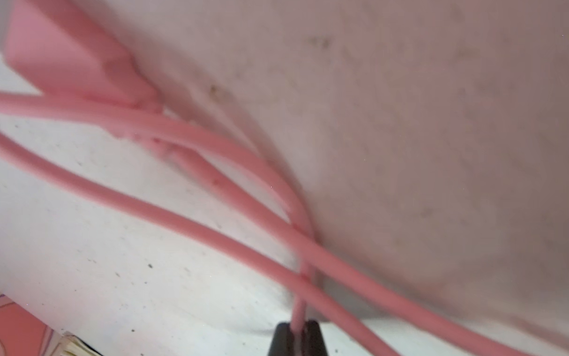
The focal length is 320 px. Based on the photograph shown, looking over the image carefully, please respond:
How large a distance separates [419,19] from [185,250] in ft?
0.33

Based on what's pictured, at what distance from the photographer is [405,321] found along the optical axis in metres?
0.07

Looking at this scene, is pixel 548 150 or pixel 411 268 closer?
pixel 548 150

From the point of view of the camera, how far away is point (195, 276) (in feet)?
0.41

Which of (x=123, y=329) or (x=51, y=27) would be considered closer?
(x=51, y=27)

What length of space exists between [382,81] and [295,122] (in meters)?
0.02

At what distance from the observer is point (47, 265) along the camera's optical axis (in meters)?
0.24

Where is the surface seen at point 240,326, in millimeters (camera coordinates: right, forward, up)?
(-18, 137, -58)

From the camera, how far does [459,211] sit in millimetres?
51

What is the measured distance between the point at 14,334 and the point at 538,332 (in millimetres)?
849

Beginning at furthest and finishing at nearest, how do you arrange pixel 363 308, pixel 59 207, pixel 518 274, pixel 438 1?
pixel 59 207, pixel 363 308, pixel 518 274, pixel 438 1

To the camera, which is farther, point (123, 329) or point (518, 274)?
point (123, 329)

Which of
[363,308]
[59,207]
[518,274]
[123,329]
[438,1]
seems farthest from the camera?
[123,329]

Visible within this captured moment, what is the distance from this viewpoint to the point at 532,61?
0.03 metres

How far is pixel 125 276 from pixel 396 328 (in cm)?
13.7

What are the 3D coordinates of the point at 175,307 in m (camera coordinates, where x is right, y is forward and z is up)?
(-0.053, 0.162, -0.059)

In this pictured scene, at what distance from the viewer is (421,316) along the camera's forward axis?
7.1 cm

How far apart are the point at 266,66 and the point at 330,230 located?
36 millimetres

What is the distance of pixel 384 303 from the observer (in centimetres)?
7.3

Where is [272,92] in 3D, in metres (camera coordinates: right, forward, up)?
(-0.002, 0.051, 0.013)

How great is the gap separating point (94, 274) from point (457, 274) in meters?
0.20

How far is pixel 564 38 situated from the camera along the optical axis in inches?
1.22

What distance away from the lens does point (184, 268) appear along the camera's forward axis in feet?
0.41
